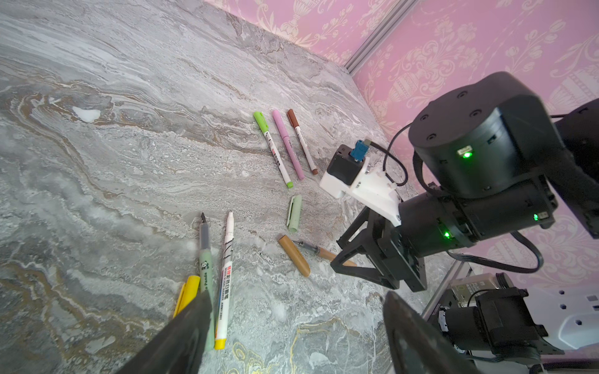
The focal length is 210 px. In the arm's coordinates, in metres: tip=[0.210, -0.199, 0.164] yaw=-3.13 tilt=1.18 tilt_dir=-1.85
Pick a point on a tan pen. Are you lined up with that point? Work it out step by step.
Tan pen: pixel (319, 251)
Spot straight below the gripper: (199, 326)
Error right in the picture ≈ 0.144 m
Error up in the picture ≈ 0.090 m
Picture right, in the arm's axes = (cos(yaw), sin(yaw)) = (cos(-3.13), sin(-3.13)) = (-1.000, -0.012)
Picture up, in the arm's axes = (-sin(yaw), cos(yaw)) = (0.012, -1.000)
Move = error right × picture right + error up × picture up = 0.144 × (-1.000, -0.012) + 0.090 × (0.012, -1.000) = (-0.143, -0.092) m
New position = tip + move = (0.210, -0.199) + (-0.143, -0.092) = (0.067, -0.291) m
Length of the move = √((-0.143)² + (-0.092)²) = 0.170 m
Lined up (within 0.02 m)? 0.170 ≥ 0.02, so no
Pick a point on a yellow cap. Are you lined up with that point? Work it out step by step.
Yellow cap: pixel (219, 343)
Spot straight below the gripper: (199, 326)
Error right in the picture ≈ 0.018 m
Error up in the picture ≈ -0.012 m
Picture right, in the arm's axes = (cos(yaw), sin(yaw)) = (cos(-3.13), sin(-3.13)) = (-1.000, -0.012)
Picture up, in the arm's axes = (-sin(yaw), cos(yaw)) = (0.012, -1.000)
Move = error right × picture right + error up × picture up = 0.018 × (-1.000, -0.012) + (-0.012) × (0.012, -1.000) = (-0.018, 0.012) m
New position = tip + move = (0.210, -0.199) + (-0.018, 0.012) = (0.192, -0.187) m
Length of the move = √((-0.018)² + 0.012²) = 0.022 m
Lined up (within 0.02 m)? 0.022 ≥ 0.02, so no
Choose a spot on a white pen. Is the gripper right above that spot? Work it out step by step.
White pen: pixel (227, 253)
Spot straight below the gripper: (199, 326)
Error right in the picture ≈ 0.012 m
Error up in the picture ≈ 0.063 m
Picture right, in the arm's axes = (cos(yaw), sin(yaw)) = (cos(-3.13), sin(-3.13)) = (-1.000, -0.012)
Picture up, in the arm's axes = (-sin(yaw), cos(yaw)) = (0.012, -1.000)
Move = error right × picture right + error up × picture up = 0.012 × (-1.000, -0.012) + 0.063 × (0.012, -1.000) = (-0.011, -0.063) m
New position = tip + move = (0.210, -0.199) + (-0.011, -0.063) = (0.199, -0.262) m
Length of the move = √((-0.011)² + (-0.063)²) = 0.064 m
Lined up (within 0.02 m)? 0.064 ≥ 0.02, so no
